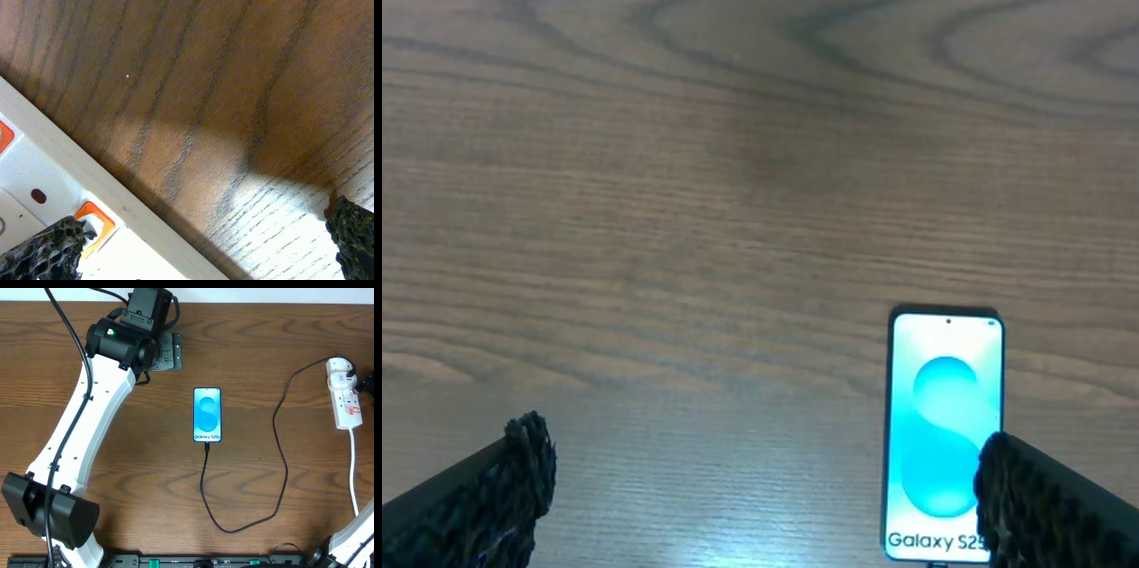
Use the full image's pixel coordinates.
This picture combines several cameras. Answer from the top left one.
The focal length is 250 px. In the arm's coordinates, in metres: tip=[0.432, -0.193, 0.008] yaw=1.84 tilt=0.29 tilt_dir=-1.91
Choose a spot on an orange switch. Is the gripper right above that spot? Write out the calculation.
Orange switch: at (95, 221)
Spot straight below the gripper: (204, 208)
Error right in the image: about -0.041 m
Error up in the image: about 0.000 m
Image right, in the arm's axes = (cos(yaw), sin(yaw)) = (cos(1.84), sin(1.84)) = (-0.266, 0.964)
Image up, in the arm's axes = (-sin(yaw), cos(yaw)) = (-0.964, -0.266)
Move = error right * image right + error up * image up = -0.041 * (-0.266, 0.964) + 0.000 * (-0.964, -0.266) = (0.011, -0.040) m
Goal = tip + move = (0.432, -0.193) + (0.011, -0.040) = (0.443, -0.233) m
Length of the move = sqrt(0.011^2 + (-0.040)^2) = 0.041 m
Lined up (within 0.02 m)? 0.041 >= 0.02, so no
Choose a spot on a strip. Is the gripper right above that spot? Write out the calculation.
Strip: at (26, 186)
Spot straight below the gripper: (204, 208)
Error right in the image: about -0.068 m
Error up in the image: about 0.014 m
Image right, in the arm's axes = (cos(yaw), sin(yaw)) = (cos(1.84), sin(1.84)) = (-0.266, 0.964)
Image up, in the arm's axes = (-sin(yaw), cos(yaw)) = (-0.964, -0.266)
Move = error right * image right + error up * image up = -0.068 * (-0.266, 0.964) + 0.014 * (-0.964, -0.266) = (0.005, -0.069) m
Goal = tip + move = (0.432, -0.193) + (0.005, -0.069) = (0.437, -0.262) m
Length of the move = sqrt(0.005^2 + (-0.069)^2) = 0.069 m
Lined up (within 0.02 m)? 0.069 >= 0.02, so no
